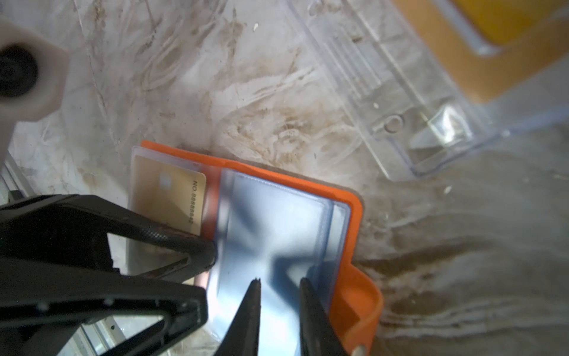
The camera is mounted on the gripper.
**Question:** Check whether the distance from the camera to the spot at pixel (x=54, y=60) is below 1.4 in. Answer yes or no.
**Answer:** No.

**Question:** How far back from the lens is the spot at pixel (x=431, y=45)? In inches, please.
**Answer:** About 2.9 in from the camera.

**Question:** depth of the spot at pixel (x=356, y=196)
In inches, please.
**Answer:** 3.5 in or so.

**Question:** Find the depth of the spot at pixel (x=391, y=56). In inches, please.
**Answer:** The camera is 3.2 in from the spot at pixel (x=391, y=56).

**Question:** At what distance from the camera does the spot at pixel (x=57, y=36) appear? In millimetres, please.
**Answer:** About 227 mm from the camera.

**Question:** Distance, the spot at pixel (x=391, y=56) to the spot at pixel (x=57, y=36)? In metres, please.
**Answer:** I get 0.351 m.

